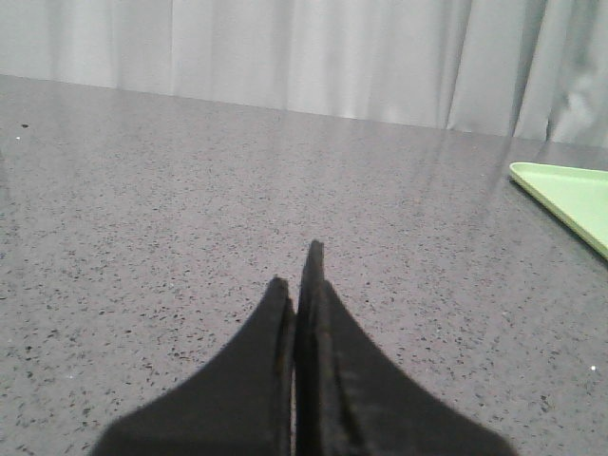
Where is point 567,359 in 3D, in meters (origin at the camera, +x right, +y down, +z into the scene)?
(0.140, 0.081, 0.250)

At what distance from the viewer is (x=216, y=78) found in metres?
0.732

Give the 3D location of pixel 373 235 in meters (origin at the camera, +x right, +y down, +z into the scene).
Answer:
(0.054, 0.022, 0.362)

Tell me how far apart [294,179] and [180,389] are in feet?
1.289

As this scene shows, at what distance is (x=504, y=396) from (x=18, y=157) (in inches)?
16.91

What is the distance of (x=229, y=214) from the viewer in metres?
0.368

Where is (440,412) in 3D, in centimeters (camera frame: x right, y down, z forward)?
(1.9, 2.9, 6.6)

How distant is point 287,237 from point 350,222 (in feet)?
0.206

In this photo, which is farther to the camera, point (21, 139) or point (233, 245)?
point (21, 139)

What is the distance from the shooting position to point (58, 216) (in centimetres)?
33.2

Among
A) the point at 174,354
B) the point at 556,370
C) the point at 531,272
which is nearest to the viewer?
the point at 174,354

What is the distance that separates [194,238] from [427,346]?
0.169 meters

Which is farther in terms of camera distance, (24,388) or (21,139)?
(21,139)

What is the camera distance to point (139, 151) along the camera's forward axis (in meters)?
0.480

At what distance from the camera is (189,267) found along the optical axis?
0.950 feet

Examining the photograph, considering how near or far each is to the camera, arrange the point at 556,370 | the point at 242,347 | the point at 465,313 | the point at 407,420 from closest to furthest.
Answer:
the point at 407,420
the point at 242,347
the point at 556,370
the point at 465,313

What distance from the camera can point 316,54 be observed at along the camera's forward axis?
2.353 feet

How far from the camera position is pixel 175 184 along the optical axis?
409mm

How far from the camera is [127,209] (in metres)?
0.354

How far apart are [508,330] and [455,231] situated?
0.423ft

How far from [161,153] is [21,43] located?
0.420 m

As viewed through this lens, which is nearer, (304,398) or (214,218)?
(304,398)

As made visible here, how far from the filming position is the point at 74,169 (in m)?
0.414
